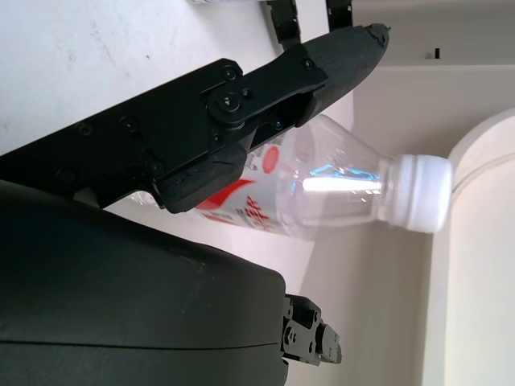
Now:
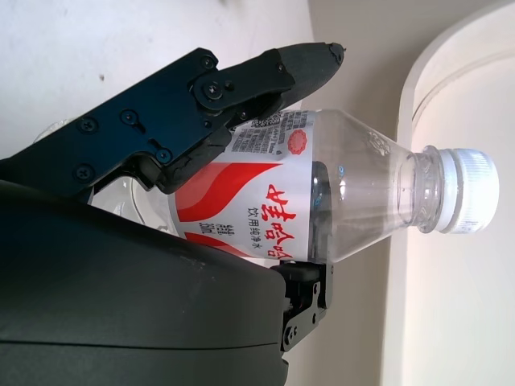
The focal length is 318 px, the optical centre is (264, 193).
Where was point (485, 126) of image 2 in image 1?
out of view
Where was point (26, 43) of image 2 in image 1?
[78, 91]
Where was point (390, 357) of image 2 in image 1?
out of view
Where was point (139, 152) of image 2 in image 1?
on the gripper
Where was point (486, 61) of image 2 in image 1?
out of view
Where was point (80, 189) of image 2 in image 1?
on the gripper
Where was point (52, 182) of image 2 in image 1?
on the gripper
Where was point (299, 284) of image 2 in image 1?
moved
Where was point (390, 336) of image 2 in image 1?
out of view
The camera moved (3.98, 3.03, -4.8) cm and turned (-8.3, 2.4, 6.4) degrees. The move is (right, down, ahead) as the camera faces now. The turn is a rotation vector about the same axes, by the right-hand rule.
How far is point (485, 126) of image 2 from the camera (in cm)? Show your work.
In image 1: out of view, so can't triangulate
Estimated depth ≈ 78.3 cm
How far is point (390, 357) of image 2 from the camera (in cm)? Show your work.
In image 1: out of view, so can't triangulate
Estimated depth ≈ 59.1 cm
